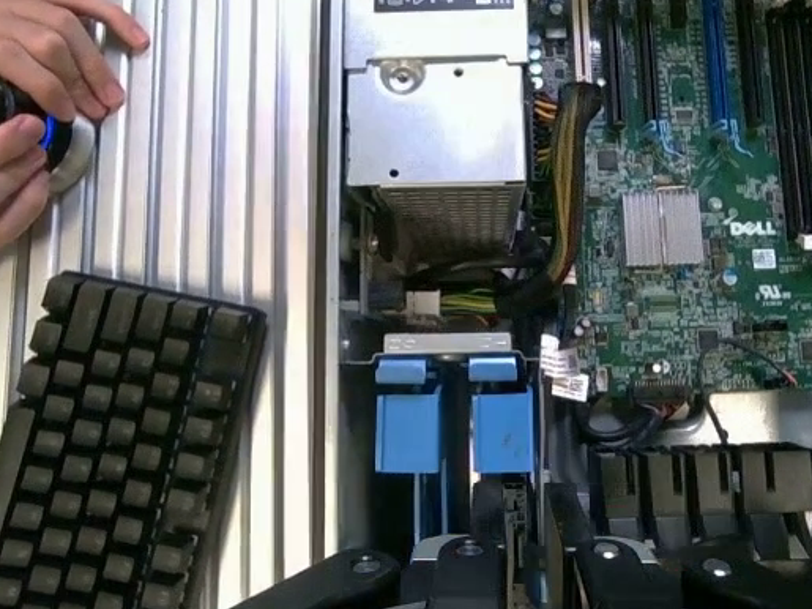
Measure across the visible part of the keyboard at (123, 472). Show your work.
Physical size ≈ 12.1 cm
Opposite edges: (1, 443), (221, 496)
Apparent size = √((221 − 1)² + (496 − 443)²) = 226 px
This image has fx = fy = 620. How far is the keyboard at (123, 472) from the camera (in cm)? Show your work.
Depth = focal length × physical size ÷ apparent size = 620 × 12.1 ÷ 226 = 33.2 cm
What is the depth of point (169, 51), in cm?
40.2
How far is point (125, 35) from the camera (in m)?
0.392
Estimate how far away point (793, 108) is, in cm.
36.3
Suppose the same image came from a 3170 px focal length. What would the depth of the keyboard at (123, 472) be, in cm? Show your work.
Depth = focal length × physical size ÷ apparent size = 3170 × 12.1 ÷ 226 = 169.7 cm
